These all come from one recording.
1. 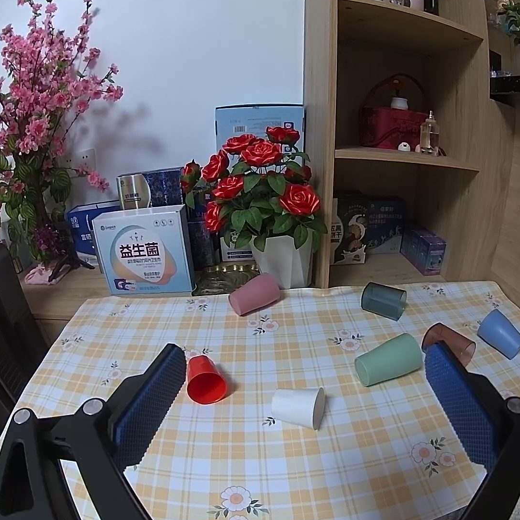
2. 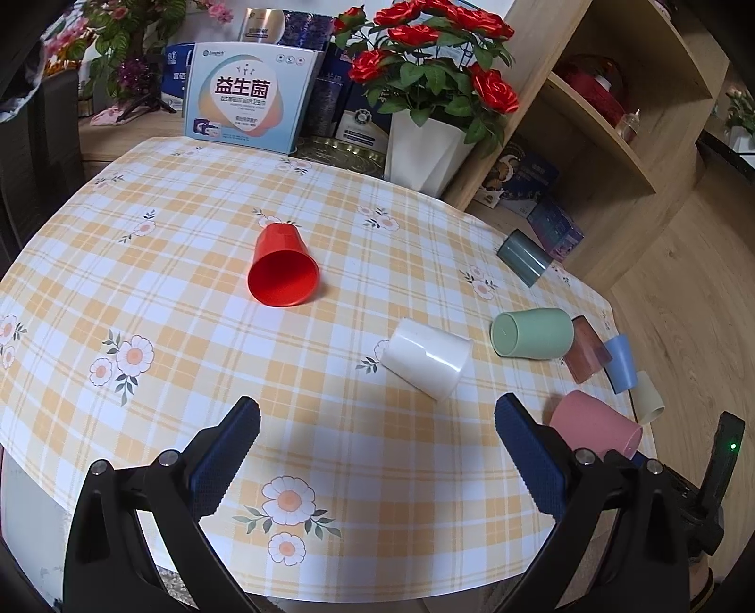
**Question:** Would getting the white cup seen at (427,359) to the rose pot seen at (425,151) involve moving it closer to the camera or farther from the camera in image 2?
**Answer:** farther

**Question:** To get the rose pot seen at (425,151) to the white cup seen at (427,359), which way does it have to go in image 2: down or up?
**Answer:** down

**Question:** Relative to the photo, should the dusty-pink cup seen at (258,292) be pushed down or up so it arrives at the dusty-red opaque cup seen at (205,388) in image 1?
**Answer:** down

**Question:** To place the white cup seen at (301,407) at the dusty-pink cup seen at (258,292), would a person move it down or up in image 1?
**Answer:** up

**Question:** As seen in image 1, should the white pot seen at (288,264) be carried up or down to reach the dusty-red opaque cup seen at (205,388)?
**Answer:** down

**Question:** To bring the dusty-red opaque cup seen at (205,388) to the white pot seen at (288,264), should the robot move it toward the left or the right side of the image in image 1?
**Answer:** right

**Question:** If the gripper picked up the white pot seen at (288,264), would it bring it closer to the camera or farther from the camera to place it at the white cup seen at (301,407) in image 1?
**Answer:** closer

